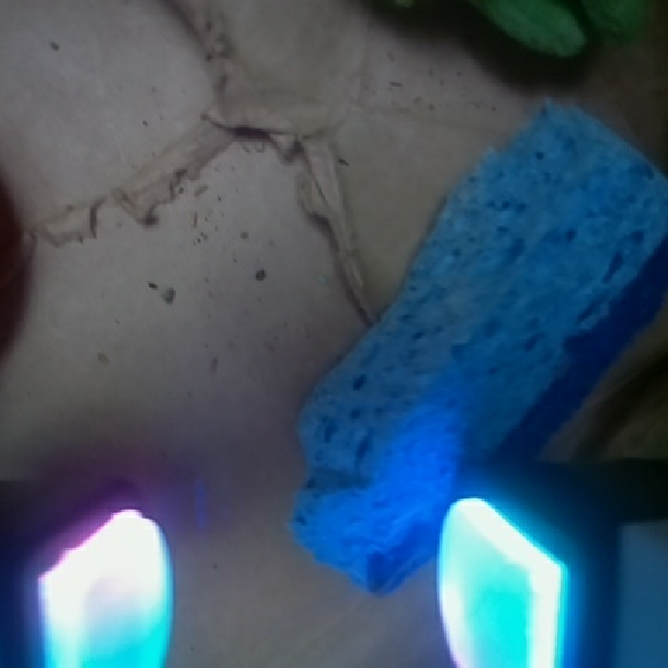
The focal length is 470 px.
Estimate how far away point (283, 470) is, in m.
0.09
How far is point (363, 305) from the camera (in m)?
0.08
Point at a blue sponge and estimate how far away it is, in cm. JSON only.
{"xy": [556, 252], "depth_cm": 7.3}
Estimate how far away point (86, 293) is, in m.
0.08
